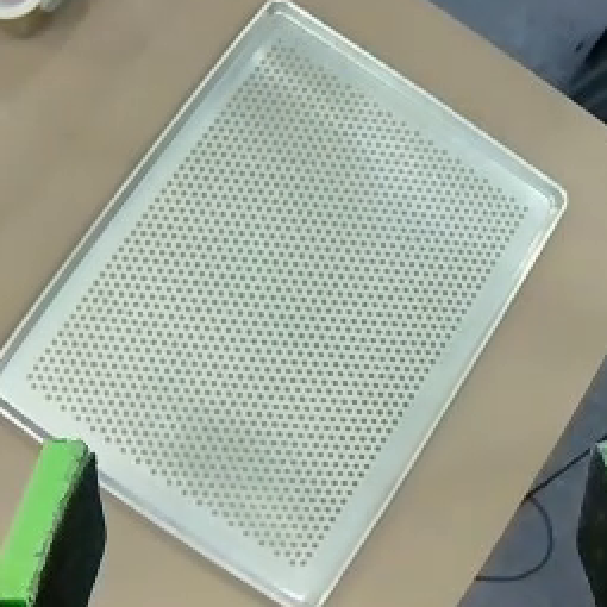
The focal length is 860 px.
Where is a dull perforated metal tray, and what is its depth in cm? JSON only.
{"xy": [277, 308], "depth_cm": 66.4}
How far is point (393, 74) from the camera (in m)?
0.71
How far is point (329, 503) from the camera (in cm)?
63.5
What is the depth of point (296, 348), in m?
0.66
